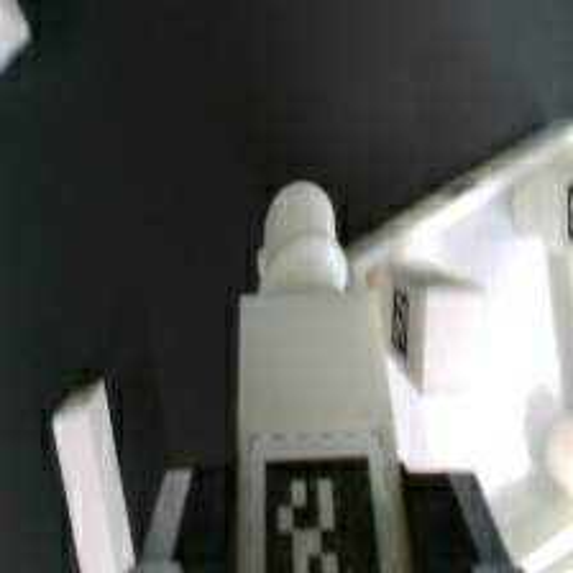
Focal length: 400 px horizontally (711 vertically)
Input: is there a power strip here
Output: No
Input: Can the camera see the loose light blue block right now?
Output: No
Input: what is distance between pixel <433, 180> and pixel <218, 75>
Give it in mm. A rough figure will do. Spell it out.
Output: One hundred fifty-three millimetres
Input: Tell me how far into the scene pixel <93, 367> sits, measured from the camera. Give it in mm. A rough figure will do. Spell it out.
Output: Two hundred sixty-two millimetres
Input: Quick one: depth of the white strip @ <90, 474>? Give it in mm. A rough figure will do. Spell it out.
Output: Two hundred fifty-two millimetres
